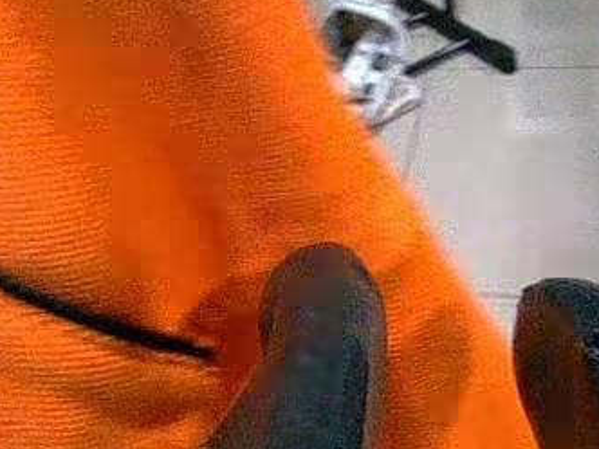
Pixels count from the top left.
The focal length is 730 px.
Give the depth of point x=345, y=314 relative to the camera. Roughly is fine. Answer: 8 centimeters
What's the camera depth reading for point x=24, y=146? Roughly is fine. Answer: 10 centimeters
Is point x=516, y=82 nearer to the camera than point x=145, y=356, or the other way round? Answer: Point x=145, y=356
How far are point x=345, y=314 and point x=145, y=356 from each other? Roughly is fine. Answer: 4 centimeters
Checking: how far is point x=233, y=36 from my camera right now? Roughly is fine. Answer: 10 centimeters
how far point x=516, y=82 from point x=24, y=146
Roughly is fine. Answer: 117 centimeters
